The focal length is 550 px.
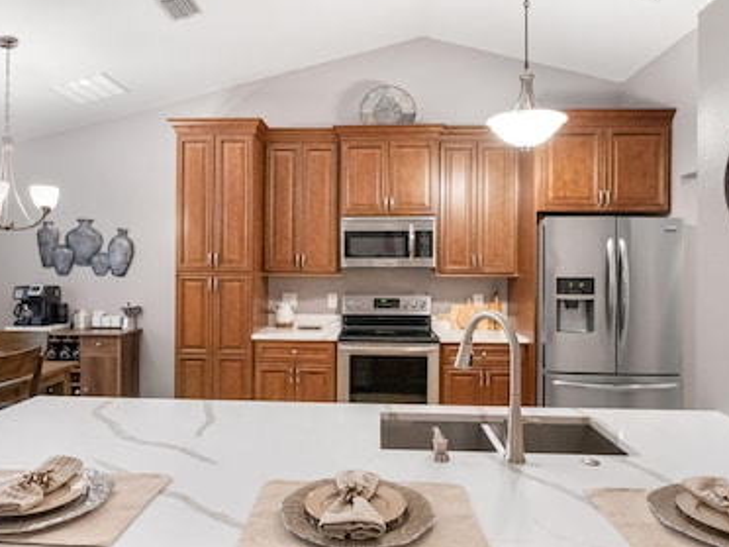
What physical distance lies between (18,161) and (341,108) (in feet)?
9.23

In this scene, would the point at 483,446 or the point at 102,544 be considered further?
the point at 483,446

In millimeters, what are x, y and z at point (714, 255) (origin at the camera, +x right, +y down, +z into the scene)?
(1189, -62, 1915)

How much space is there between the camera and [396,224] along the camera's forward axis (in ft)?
13.3

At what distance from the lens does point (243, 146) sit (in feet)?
12.8

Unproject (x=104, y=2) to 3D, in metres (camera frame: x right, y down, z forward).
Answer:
(-1.40, -1.45, 2.88)

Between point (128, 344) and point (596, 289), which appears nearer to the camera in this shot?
point (596, 289)

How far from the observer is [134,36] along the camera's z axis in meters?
3.32

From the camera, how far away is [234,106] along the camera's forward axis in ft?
14.8

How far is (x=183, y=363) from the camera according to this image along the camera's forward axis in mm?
3933

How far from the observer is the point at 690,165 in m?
3.61

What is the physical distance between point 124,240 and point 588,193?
3640mm

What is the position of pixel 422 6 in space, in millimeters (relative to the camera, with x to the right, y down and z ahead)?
(401, -1884, 3869)

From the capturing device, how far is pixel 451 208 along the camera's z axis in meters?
4.06

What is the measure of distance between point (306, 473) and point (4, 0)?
9.19 ft

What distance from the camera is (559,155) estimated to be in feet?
12.6

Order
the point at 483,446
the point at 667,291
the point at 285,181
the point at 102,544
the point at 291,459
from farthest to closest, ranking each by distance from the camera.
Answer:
the point at 285,181 → the point at 667,291 → the point at 483,446 → the point at 291,459 → the point at 102,544

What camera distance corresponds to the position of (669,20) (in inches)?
133

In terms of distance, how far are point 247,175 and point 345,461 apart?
2.87 meters

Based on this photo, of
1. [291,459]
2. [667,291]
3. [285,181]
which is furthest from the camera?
[285,181]

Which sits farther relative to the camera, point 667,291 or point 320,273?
point 320,273

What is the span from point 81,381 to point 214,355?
115cm

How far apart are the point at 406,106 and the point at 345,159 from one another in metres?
0.72
